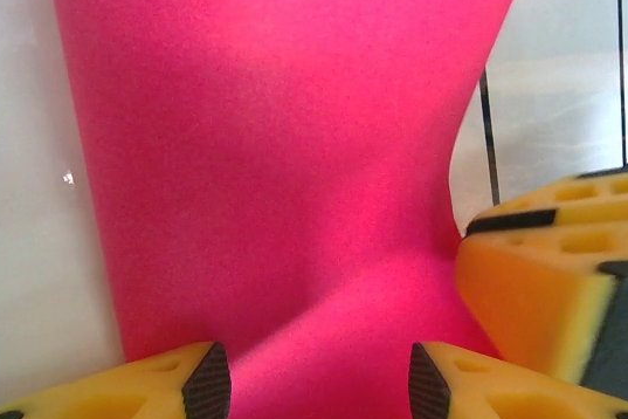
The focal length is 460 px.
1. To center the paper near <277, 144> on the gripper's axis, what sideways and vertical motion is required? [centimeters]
0.8 cm to the left, 4.0 cm up
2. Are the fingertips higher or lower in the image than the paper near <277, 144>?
lower
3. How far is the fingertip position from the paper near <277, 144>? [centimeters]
4.5 cm
